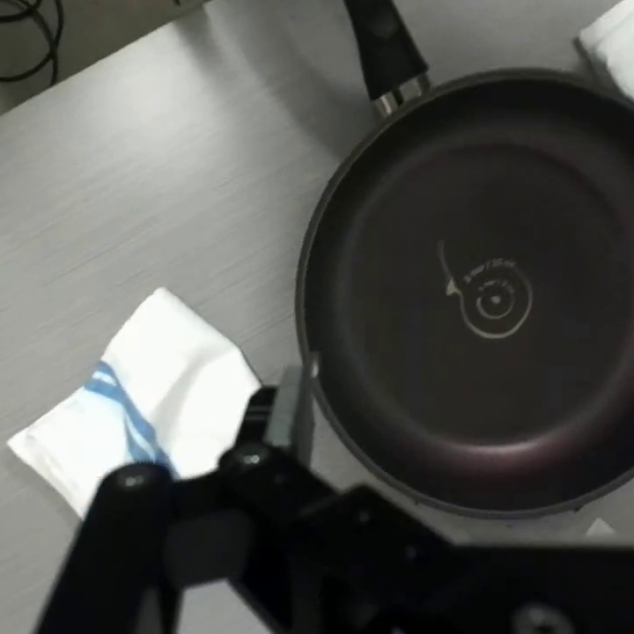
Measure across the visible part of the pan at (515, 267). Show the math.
True size ~ 30.2 cm
Edge pixels: (474, 514), (552, 71)
Apparent size = sqrt((552 - 474)**2 + (514 - 71)**2) = 450 px
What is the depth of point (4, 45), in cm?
125.5
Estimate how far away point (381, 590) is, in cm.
8.2
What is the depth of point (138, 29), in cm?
127.2
